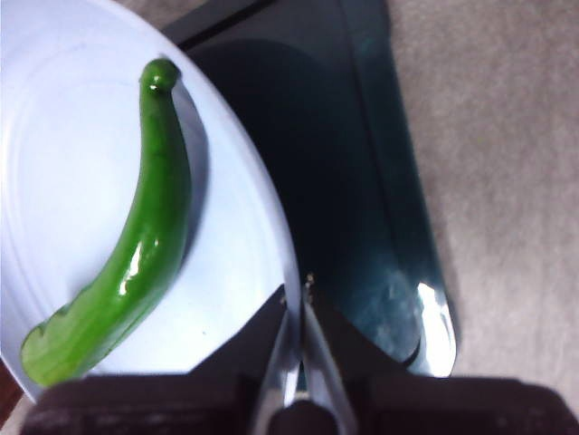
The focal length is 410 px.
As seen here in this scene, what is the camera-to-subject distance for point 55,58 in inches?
6.33

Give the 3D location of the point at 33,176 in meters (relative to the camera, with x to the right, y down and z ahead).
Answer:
(-0.124, -0.019, 0.193)

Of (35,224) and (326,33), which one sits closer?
(326,33)

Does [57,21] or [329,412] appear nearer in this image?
[329,412]

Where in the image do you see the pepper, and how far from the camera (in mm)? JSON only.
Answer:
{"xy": [137, 254], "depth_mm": 150}

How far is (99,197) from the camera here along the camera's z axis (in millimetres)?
178

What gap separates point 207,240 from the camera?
15.5cm

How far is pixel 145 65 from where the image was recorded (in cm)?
13.7

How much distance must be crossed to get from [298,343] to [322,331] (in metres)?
0.02

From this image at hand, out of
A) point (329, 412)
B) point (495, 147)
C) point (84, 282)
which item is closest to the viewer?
point (329, 412)

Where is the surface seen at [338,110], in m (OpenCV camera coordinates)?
(0.015, -0.039, 0.150)

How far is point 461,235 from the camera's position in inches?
5.50

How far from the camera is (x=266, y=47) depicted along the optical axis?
0.521 feet

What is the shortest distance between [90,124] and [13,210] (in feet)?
0.26

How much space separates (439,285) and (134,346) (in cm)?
13.6

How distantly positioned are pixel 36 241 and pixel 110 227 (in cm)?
5.6

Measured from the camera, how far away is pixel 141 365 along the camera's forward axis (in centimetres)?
18.7

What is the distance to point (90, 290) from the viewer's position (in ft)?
0.55
